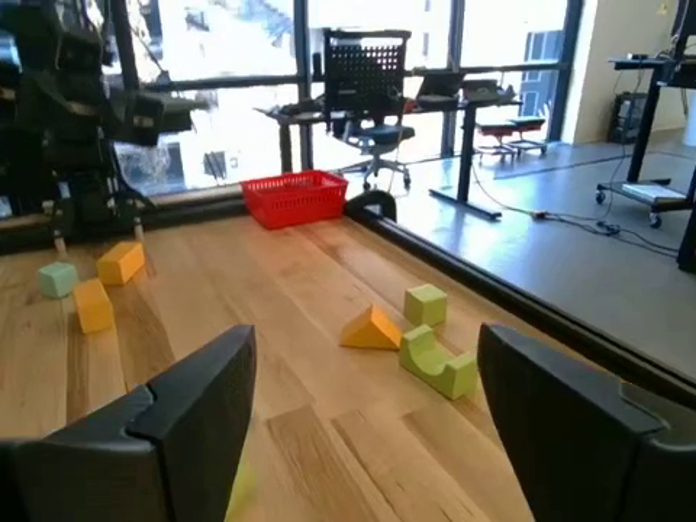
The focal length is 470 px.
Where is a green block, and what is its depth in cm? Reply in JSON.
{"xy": [445, 371], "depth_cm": 36.3}
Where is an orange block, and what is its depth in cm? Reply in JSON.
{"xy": [371, 332], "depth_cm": 42.6}
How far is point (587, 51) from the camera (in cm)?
496.5
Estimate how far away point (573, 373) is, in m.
0.078
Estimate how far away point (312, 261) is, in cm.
61.2
